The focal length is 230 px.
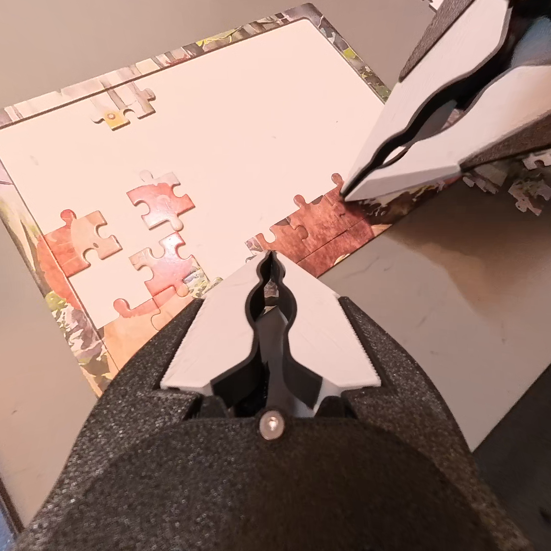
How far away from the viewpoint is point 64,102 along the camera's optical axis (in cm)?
16.6

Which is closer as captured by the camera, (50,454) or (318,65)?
(50,454)

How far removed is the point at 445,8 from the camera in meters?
0.11

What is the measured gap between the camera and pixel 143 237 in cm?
15.1

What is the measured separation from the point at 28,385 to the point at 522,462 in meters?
0.28

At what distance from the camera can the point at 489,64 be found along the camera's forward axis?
10.5 centimetres

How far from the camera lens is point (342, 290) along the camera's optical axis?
0.16m

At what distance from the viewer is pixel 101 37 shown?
183 mm

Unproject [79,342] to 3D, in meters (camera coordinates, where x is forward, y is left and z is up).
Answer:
(0.132, 0.112, -0.038)

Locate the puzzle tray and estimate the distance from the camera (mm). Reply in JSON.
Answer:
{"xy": [238, 98], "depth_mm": 185}

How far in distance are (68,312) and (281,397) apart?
0.13 meters

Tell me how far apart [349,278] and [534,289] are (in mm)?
144

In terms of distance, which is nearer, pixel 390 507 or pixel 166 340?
pixel 390 507

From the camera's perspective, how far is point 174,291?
0.14m

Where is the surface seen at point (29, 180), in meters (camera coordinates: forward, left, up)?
(0.150, 0.160, 0.062)

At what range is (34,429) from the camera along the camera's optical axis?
0.12m

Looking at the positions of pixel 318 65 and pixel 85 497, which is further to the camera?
pixel 318 65

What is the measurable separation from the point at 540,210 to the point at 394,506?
0.882 ft
